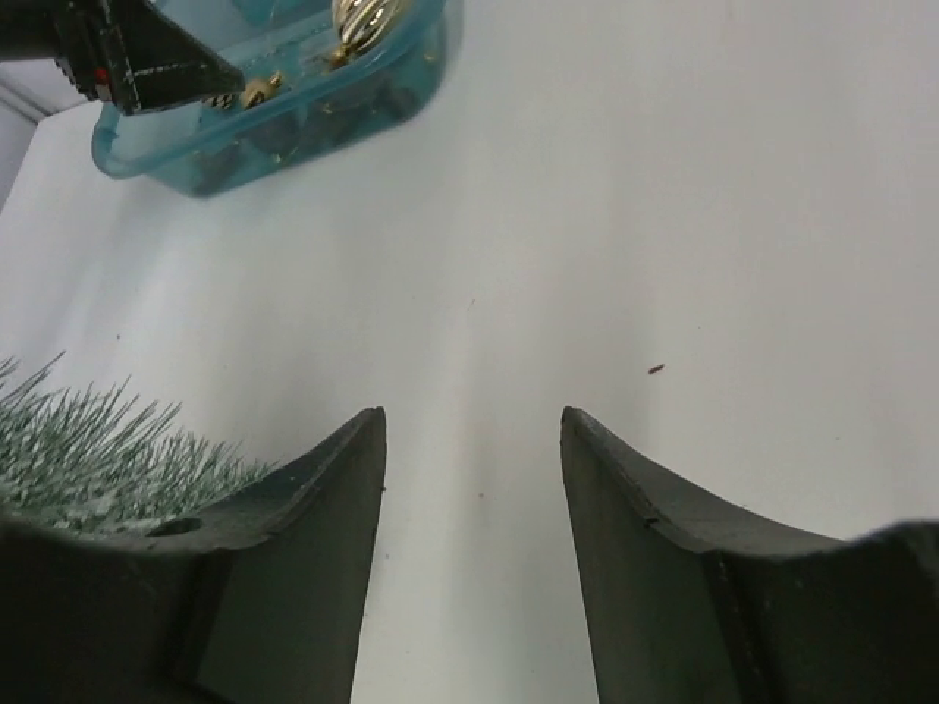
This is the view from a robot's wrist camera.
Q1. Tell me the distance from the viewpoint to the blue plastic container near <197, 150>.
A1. 48 cm

